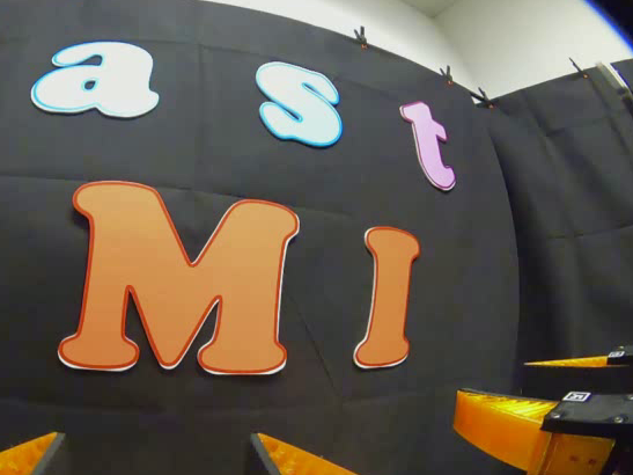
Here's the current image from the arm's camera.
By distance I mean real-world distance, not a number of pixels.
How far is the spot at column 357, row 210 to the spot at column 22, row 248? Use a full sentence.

From the spot at column 357, row 210 to the spot at column 22, row 248 it is 601 mm.

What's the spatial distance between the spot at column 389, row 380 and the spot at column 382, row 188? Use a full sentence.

distance from the spot at column 389, row 380 to the spot at column 382, row 188 is roughly 437 mm

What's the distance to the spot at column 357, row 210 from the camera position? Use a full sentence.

In this image, the depth of the spot at column 357, row 210 is roughly 739 mm.

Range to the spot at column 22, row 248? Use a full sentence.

The range from the camera to the spot at column 22, row 248 is 407 mm.

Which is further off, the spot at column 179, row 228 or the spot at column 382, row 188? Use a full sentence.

Ranking the spot at column 179, row 228 and the spot at column 382, row 188 by depth, the farther comes out as the spot at column 382, row 188.

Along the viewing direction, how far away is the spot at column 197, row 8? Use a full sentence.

The spot at column 197, row 8 sits 693 mm from the camera.

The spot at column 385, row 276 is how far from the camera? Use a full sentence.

In this image, the depth of the spot at column 385, row 276 is roughly 733 mm.

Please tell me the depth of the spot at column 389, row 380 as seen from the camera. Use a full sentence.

In camera coordinates, the spot at column 389, row 380 has a depth of 700 mm.

